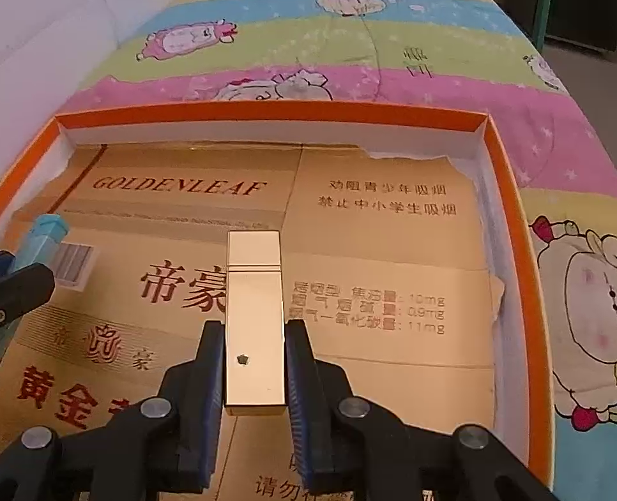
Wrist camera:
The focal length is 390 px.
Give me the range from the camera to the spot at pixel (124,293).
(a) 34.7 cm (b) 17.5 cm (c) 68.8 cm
(b)
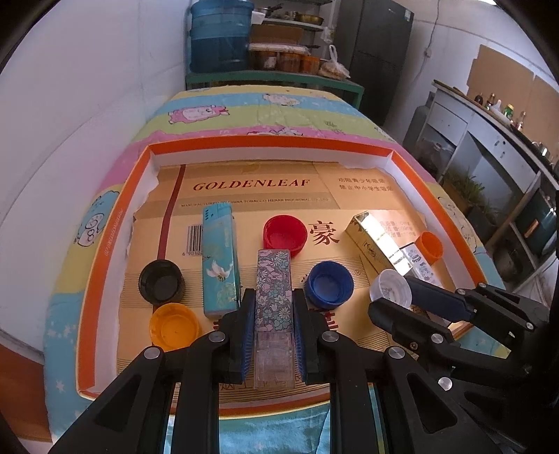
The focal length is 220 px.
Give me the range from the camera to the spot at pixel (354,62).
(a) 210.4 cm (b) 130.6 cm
(b)
